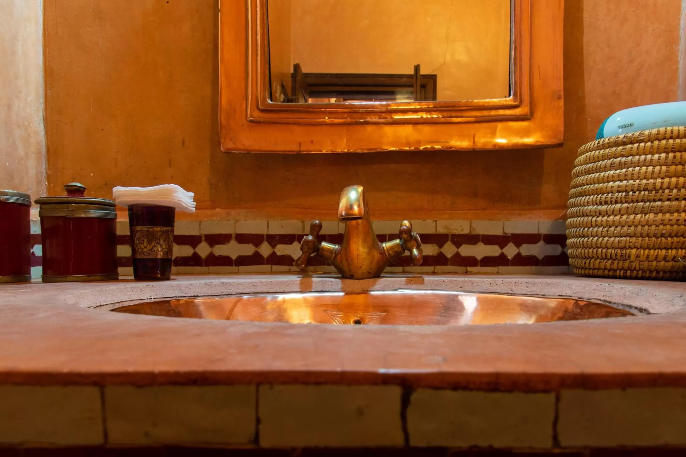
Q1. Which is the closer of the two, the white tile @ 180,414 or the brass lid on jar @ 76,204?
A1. the white tile

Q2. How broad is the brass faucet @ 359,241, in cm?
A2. 17.0 cm

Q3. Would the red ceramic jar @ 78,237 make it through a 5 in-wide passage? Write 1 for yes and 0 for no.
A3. 1

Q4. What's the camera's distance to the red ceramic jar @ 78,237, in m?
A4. 0.691 m

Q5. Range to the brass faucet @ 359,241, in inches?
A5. 28.5 in

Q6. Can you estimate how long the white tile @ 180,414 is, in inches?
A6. 3.4 in

